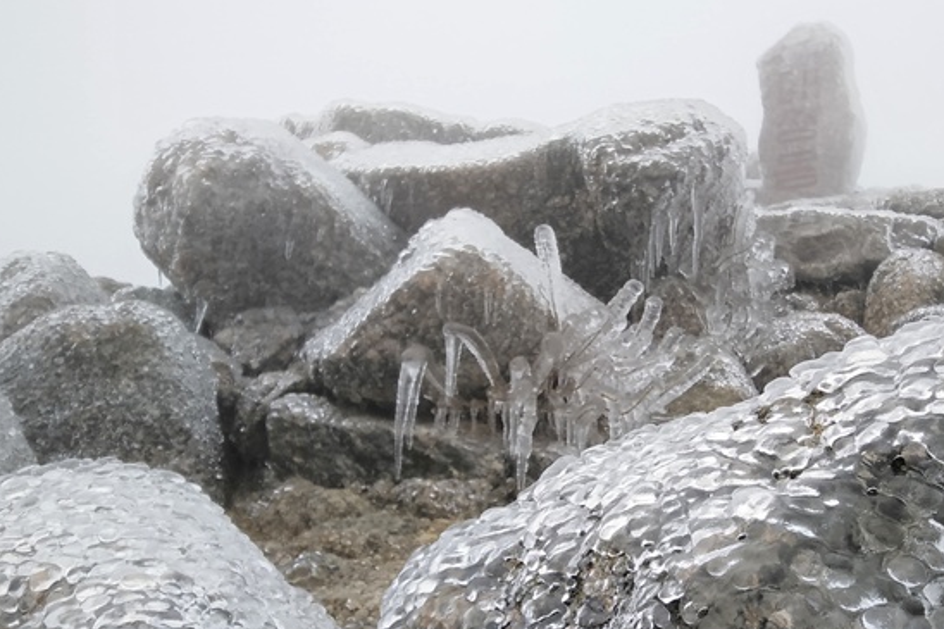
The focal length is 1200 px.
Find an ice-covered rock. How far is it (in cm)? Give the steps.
Position in the image: (584, 190)
Endpoints: (336, 162), (743, 197)
Span in pixels = √((743 − 336)² + (197 − 162)²) = 409 px
Actual span ≈ 88.8 cm
Distance from the camera = focal length × actual span ÷ span in pixels = 1200 × 88.8 ÷ 409 = 260.5 cm
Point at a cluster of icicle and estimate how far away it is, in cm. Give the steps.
Position in the image: (590, 359)
Endpoints: (393, 431), (782, 283)
Span in pixels = √((782 − 393)² + (431 − 283)²) = 416 px
Actual span ≈ 77.0 cm
Distance from the camera = focal length × actual span ÷ span in pixels = 1200 × 77.0 ÷ 416 = 222.1 cm
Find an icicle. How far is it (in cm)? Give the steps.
Position in the image: (521, 417)
Endpoints: (519, 488), (522, 355)
Span in pixels = √((522 − 519)² + (488 − 355)²) = 133 px
Actual span ≈ 23.5 cm
Distance from the camera = focal length × actual span ÷ span in pixels = 1200 × 23.5 ÷ 133 = 212.0 cm
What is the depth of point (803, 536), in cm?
92.4
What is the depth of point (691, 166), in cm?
258.1
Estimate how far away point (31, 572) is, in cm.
116.6
